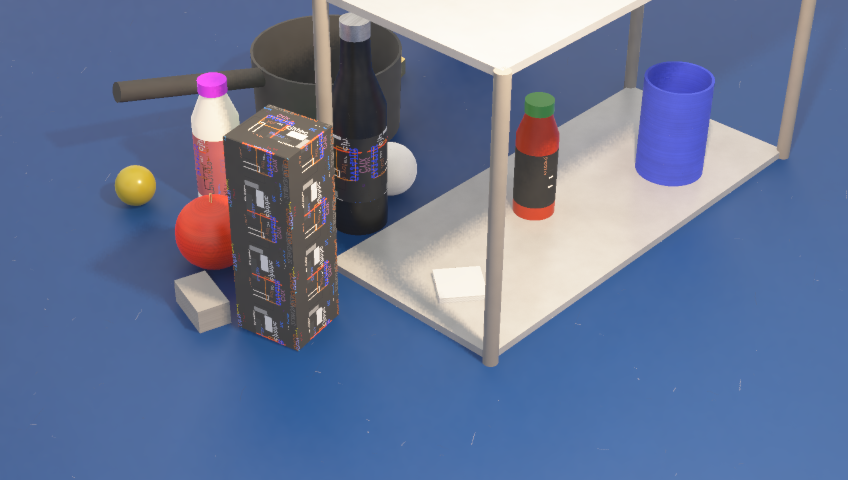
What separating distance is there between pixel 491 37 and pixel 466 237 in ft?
1.052

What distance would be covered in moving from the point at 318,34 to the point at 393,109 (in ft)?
1.140

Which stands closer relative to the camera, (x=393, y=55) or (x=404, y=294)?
(x=404, y=294)

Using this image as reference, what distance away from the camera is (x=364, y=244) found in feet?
4.857

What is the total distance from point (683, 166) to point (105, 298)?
61.6 centimetres

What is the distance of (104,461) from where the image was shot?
1.233 meters

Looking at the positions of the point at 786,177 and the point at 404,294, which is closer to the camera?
the point at 404,294

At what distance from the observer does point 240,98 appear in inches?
68.45

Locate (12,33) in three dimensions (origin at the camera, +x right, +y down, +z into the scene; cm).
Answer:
(-52.5, -26.4, 187.1)

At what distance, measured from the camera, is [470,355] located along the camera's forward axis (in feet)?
4.432

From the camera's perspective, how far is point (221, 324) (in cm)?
138.3

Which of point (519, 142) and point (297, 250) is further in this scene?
point (519, 142)

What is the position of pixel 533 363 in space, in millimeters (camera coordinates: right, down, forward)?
(100, 113, 1342)

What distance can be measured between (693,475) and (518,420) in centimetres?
15.8

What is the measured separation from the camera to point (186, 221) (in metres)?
1.421

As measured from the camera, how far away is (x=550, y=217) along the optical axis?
1.523m

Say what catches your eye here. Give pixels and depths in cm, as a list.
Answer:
- box [283, 225]: 127.7 cm

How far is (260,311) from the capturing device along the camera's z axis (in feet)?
4.440
